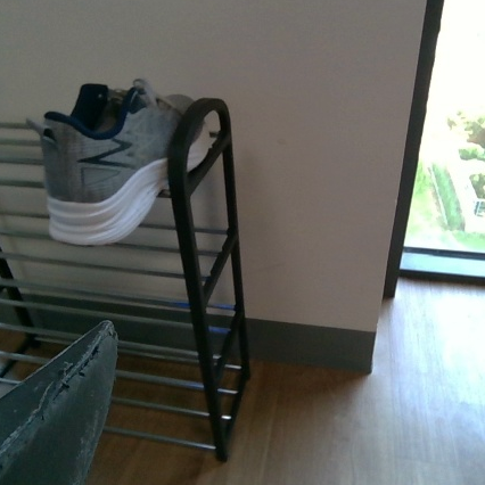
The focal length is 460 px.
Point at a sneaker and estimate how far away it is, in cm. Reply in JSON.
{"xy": [104, 150], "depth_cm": 40.3}
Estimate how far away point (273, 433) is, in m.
0.81
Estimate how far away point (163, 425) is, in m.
0.82
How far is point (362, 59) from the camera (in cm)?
57.9
